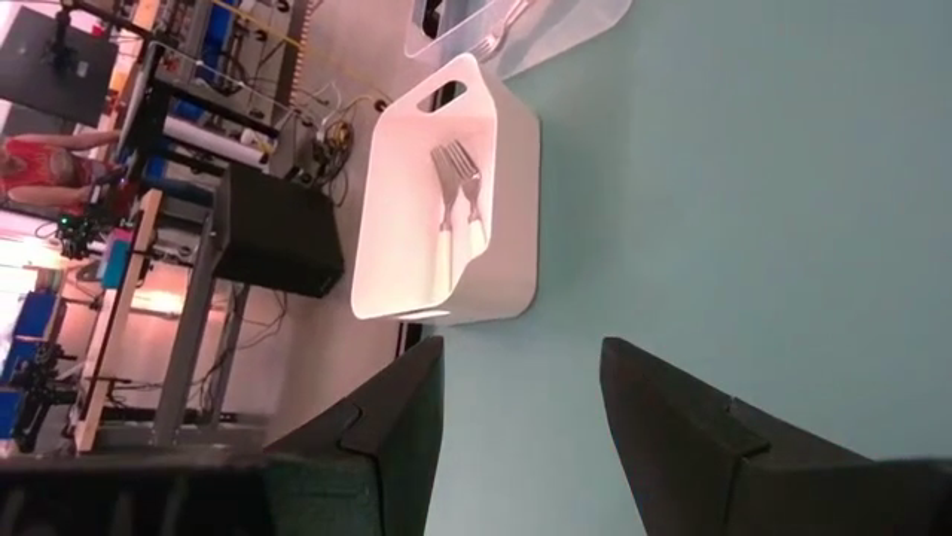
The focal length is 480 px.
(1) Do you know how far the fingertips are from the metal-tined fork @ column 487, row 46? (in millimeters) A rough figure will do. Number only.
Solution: 376
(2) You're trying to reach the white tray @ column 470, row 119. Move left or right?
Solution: left
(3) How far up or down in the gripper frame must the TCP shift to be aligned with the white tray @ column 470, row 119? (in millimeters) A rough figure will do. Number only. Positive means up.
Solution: 38
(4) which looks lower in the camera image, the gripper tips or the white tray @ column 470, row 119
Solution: the gripper tips
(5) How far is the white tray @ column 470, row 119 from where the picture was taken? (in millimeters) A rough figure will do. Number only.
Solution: 406
